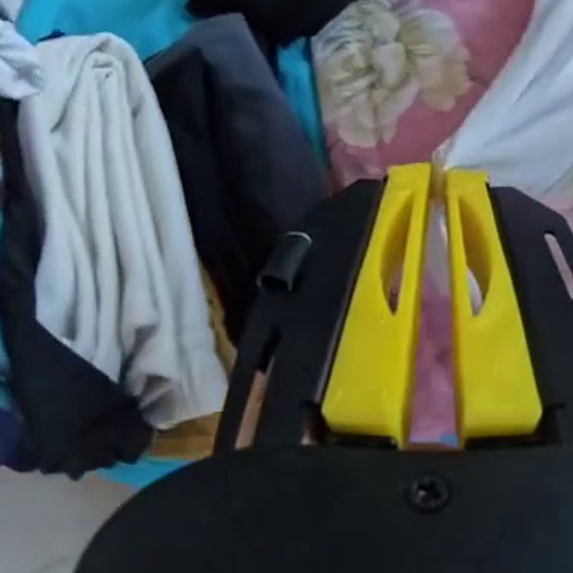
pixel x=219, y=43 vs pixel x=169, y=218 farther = Pixel x=219, y=43
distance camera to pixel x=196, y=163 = 380 millimetres
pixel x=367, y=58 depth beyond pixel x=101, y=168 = 95 millimetres
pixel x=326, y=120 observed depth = 449 millimetres
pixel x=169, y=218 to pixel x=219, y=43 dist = 216 millimetres
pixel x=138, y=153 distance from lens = 365 millimetres
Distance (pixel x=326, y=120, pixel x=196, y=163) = 163 millimetres
